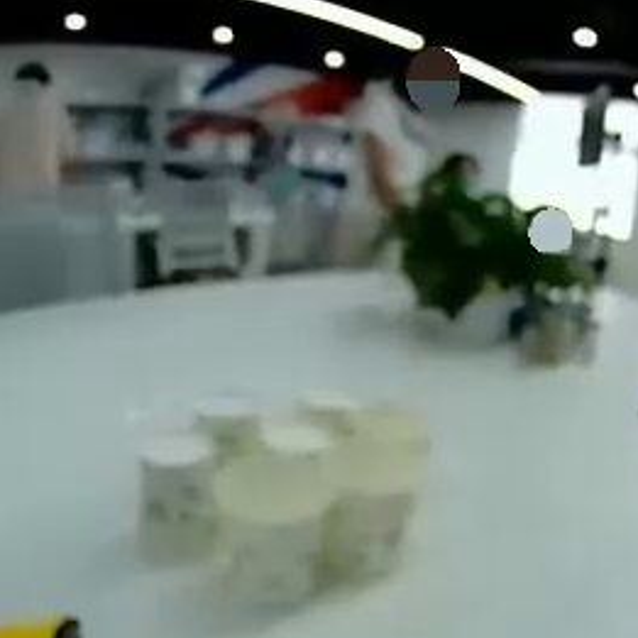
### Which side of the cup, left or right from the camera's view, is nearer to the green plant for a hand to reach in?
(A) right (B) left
(A)

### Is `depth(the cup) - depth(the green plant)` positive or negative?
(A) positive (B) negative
(B)

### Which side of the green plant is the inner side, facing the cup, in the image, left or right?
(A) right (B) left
(B)

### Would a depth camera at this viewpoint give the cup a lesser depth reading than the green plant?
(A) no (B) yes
(B)

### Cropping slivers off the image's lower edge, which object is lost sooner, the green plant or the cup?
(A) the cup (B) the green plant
(A)

